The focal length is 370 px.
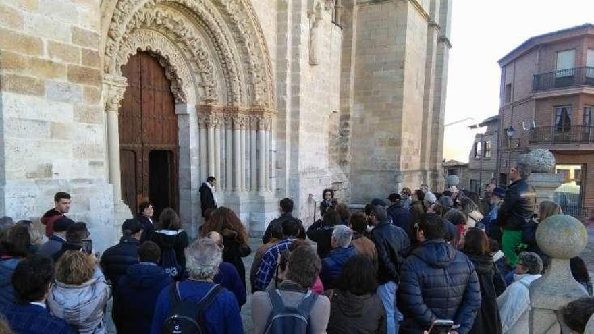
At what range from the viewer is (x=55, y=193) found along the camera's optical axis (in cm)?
428

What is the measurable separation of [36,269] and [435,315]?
2387 mm

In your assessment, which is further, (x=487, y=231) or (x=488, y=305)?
(x=487, y=231)

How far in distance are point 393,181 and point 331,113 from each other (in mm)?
3270

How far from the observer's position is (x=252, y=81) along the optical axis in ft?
27.6

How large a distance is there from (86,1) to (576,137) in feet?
74.8

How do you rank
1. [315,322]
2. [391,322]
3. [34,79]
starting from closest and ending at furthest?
1. [315,322]
2. [391,322]
3. [34,79]

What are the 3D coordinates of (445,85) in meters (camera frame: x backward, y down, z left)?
(-17.75, -3.89, -7.08)

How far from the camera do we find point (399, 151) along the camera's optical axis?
518 inches

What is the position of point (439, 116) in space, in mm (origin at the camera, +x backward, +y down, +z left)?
(-17719, -2404, -6780)

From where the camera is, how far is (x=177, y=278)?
10.8 ft

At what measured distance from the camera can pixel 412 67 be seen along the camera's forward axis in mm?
13570

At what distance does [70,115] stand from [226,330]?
3.73 meters

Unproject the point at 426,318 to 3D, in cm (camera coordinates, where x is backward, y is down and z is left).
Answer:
(-248, 101, -86)

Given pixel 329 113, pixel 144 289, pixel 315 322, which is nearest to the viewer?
pixel 315 322

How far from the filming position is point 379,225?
364 centimetres

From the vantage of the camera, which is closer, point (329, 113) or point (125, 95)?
point (125, 95)

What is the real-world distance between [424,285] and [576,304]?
0.95 metres

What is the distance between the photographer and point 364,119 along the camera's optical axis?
44.7 ft

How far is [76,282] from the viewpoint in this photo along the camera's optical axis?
2.13m

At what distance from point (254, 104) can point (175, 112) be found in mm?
1746

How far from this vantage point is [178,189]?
8.02 meters

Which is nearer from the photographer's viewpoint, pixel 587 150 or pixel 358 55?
pixel 358 55
